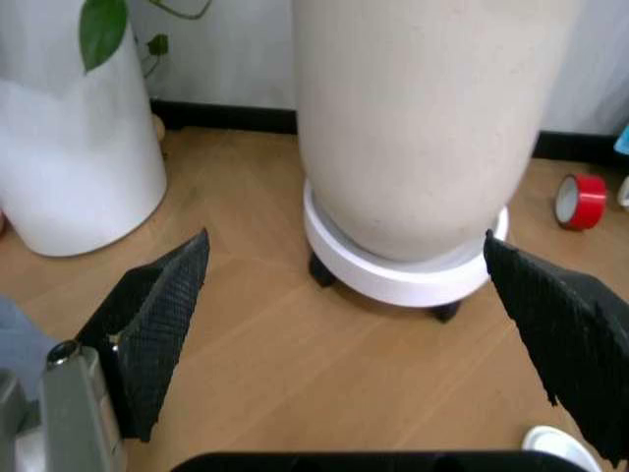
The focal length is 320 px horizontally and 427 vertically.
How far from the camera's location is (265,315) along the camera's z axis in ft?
1.982

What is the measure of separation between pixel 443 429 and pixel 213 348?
38.8 centimetres

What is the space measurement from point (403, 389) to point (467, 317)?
18.0cm

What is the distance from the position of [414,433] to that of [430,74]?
0.373 m

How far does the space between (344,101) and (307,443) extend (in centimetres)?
36.6

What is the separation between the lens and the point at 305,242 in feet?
2.376

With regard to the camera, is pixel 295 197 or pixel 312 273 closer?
pixel 312 273

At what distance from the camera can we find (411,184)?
0.424 m

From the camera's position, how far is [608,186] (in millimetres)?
823

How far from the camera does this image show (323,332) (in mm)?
577

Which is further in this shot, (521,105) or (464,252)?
(464,252)

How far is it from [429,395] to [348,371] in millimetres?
132

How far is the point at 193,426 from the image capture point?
0.478 metres

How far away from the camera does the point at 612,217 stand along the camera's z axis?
0.753m

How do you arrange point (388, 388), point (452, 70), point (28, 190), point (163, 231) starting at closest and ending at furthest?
1. point (452, 70)
2. point (388, 388)
3. point (28, 190)
4. point (163, 231)

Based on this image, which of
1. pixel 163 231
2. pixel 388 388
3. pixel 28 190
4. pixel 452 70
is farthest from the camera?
pixel 163 231

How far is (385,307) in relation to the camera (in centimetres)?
60.8

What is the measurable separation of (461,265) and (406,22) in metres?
0.311

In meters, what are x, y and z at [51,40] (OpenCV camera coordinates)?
(-0.441, -0.245, 0.527)

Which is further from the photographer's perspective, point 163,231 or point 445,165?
point 163,231

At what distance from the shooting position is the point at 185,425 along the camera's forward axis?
0.480 metres

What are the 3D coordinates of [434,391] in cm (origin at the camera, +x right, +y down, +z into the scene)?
(19.5, 18.8, 50.5)

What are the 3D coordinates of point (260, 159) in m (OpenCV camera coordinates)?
(-0.155, -0.169, 0.946)
